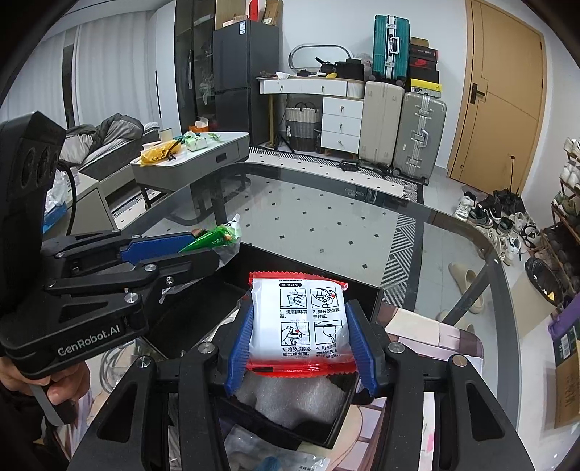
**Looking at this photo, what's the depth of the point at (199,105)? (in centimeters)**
About 208.4 centimeters from the camera.

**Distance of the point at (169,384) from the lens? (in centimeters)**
The depth is 6.2 centimeters.

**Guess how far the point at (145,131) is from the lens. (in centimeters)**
Roughly 126.0 centimeters.

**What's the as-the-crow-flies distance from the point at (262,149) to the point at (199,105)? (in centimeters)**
Best guess: 115.2 centimeters.

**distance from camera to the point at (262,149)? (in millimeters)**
Around 2038 millimeters.

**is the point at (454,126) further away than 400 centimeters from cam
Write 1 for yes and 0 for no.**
0

